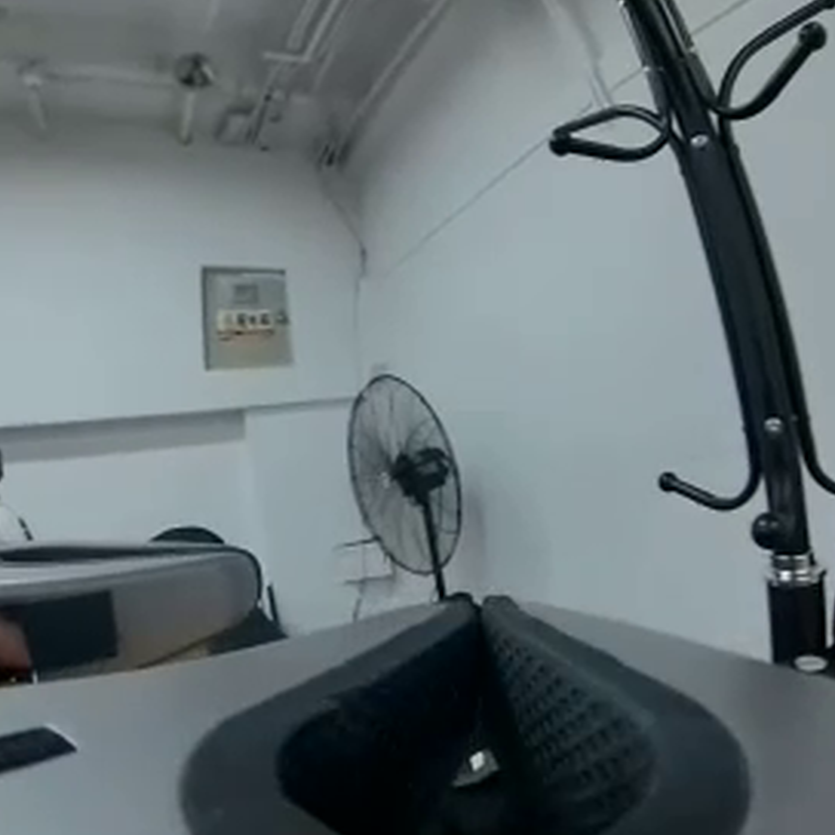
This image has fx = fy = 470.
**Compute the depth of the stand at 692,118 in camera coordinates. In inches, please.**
Somewhere near 15.3 in.

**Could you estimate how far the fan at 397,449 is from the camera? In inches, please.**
It's 78.1 in away.

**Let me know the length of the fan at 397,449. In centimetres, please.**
Maybe 87.9 cm.

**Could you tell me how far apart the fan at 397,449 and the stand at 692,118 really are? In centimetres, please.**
Somewhere around 179.1 cm.

